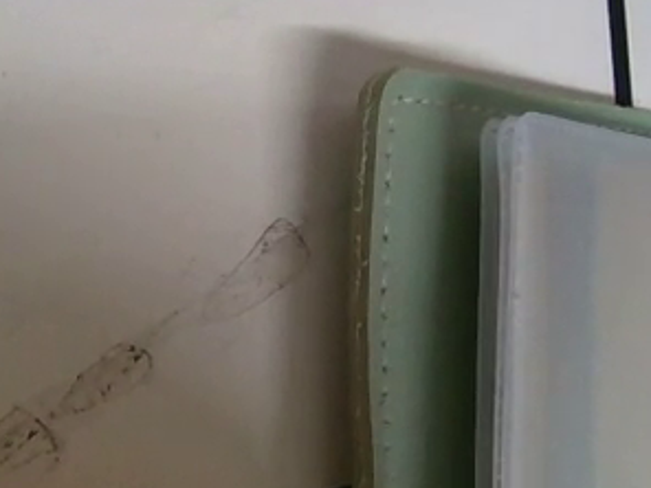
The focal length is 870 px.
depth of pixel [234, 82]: 9.8 cm
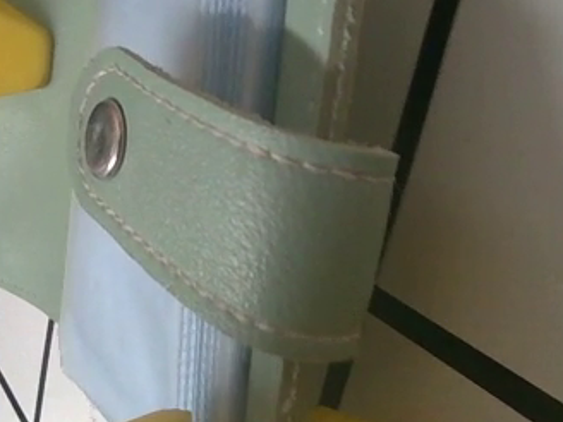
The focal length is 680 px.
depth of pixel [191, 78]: 9.2 cm
